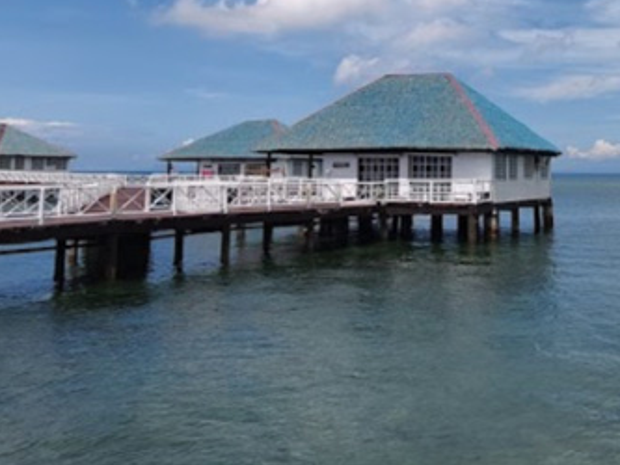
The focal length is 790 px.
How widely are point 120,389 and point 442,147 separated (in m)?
20.5

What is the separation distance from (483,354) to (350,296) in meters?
6.53

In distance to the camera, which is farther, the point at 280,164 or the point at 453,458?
the point at 280,164

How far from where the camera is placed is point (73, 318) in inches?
715

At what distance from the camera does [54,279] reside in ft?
76.3

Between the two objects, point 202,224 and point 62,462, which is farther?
point 202,224

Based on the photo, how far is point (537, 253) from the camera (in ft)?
97.7

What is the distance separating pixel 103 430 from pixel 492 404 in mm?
5237

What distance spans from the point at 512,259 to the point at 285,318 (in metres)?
12.7

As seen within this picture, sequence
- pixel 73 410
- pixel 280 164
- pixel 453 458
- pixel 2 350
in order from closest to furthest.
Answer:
1. pixel 453 458
2. pixel 73 410
3. pixel 2 350
4. pixel 280 164

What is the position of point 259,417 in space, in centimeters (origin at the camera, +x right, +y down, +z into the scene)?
(-62, 245, 1112)

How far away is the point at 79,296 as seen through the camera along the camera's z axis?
826 inches

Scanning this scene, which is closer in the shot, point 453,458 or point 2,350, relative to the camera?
point 453,458

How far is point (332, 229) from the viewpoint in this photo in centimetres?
3496

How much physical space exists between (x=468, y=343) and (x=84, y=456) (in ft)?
25.9

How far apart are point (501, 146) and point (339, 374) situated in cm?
1990

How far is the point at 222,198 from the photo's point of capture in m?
25.3

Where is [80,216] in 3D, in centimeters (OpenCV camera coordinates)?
(-599, -49, 2190)

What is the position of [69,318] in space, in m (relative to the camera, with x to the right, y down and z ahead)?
(-5.12, 1.81, 18.17)

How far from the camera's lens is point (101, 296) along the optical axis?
825 inches

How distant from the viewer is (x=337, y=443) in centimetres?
1000

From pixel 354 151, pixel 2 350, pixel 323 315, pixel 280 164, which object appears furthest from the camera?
pixel 280 164

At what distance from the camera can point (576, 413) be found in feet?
35.6
